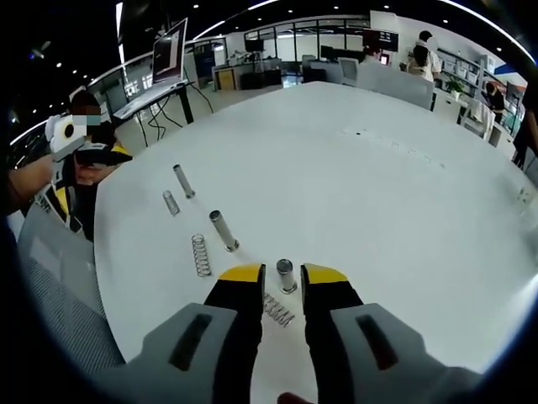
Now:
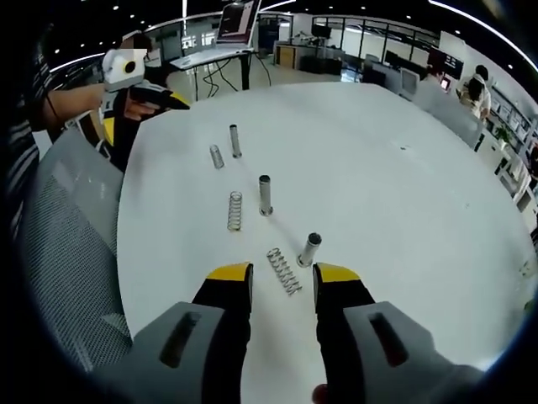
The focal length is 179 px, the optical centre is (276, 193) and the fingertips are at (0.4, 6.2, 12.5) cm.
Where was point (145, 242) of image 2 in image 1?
[128, 307]
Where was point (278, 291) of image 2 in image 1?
[271, 326]
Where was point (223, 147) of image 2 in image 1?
[176, 190]
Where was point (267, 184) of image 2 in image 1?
[220, 219]
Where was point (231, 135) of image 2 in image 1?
[178, 176]
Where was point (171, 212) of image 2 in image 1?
[142, 272]
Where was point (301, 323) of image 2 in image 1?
[296, 347]
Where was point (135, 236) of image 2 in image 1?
[119, 303]
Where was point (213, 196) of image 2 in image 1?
[176, 245]
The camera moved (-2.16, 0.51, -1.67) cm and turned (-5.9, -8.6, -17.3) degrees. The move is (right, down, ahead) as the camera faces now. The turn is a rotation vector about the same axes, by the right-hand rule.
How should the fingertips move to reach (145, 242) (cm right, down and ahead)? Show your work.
In image 1: (128, 307)
Lens distortion: too large to triangulate
Depth ≈ 18.1 cm
Right of the camera ≈ -17.3 cm
Down from the camera ≈ 6.5 cm
Offset = (right, down, depth) − fingertips = (-17.3, 6.5, 18.1) − (0.4, 6.2, 12.5) = (-17.7, 0.3, 5.6) cm
If I closed now, would that point be between the fingertips? no
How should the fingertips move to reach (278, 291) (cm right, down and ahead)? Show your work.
In image 1: (271, 326)
Lens distortion: too large to triangulate
Depth ≈ 15.6 cm
Right of the camera ≈ 0.2 cm
Down from the camera ≈ 9.6 cm
Offset = (right, down, depth) − fingertips = (0.2, 9.6, 15.6) − (0.4, 6.2, 12.5) = (-0.2, 3.4, 3.1) cm
If I closed now, would that point be between the fingertips? no
